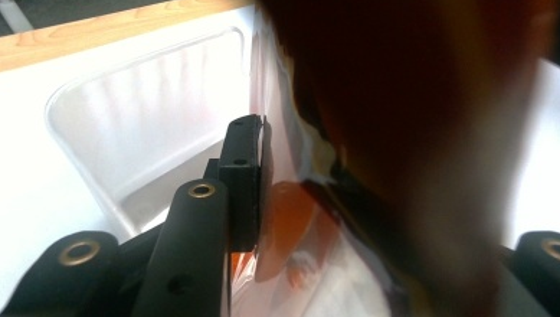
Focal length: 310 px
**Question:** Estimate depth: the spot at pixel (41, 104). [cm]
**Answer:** 23.4 cm.

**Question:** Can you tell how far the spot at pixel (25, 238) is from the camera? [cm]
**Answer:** 17.9 cm.

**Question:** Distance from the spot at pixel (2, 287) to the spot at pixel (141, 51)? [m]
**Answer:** 0.219 m.

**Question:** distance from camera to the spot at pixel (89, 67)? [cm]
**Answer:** 26.8 cm.

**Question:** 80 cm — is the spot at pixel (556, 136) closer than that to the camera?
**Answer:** Yes.

